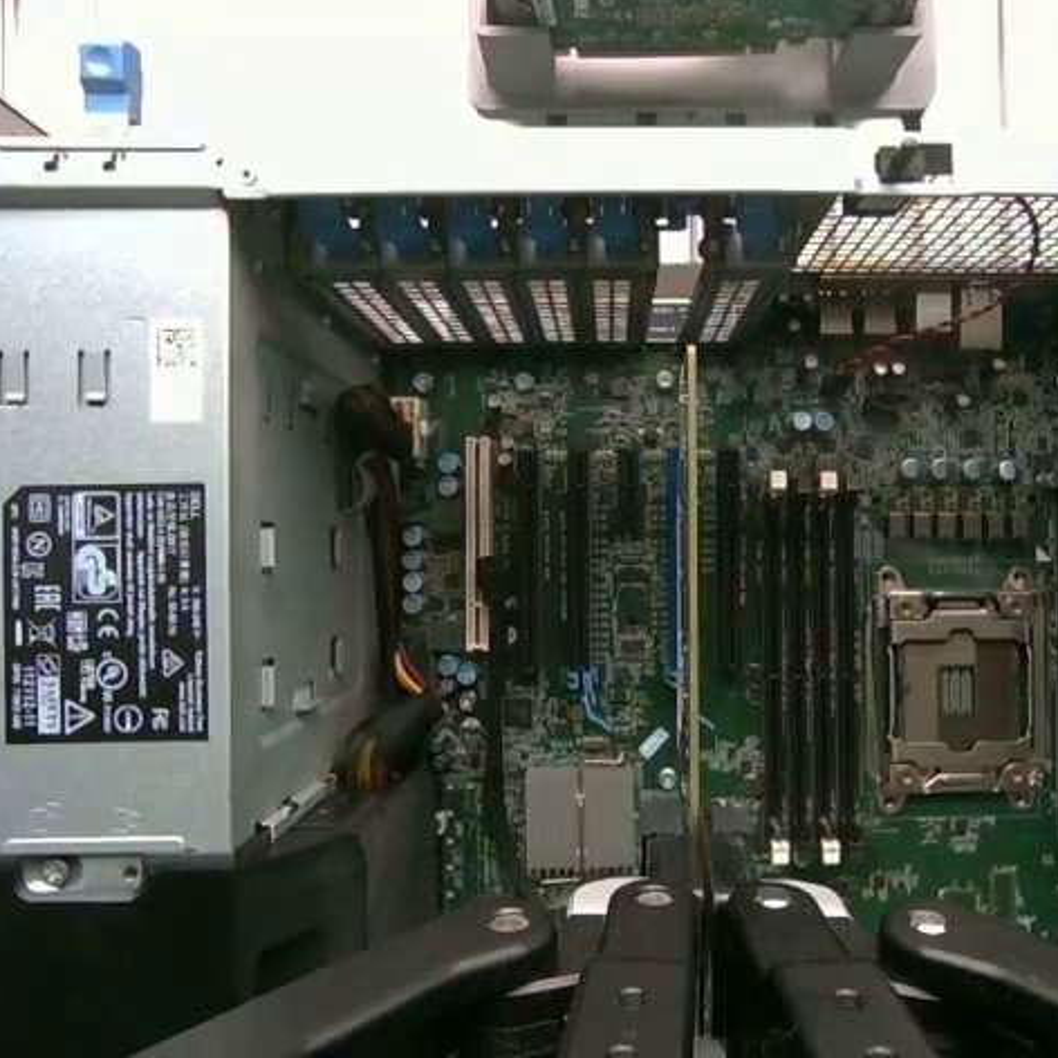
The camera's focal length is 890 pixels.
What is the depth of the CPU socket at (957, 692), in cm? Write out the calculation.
Actual size ≈ 8.3 cm
Edge pixels: (956, 593), (960, 793)
Size in pixels = √((960 - 956)² + (793 - 593)²) = 200 px
Depth = focal length × actual size / size in pixels = 890 × 8.3 / 200 = 36.9 cm
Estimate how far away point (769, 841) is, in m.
0.358
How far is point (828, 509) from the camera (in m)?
0.365
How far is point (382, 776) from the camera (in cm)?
29.6
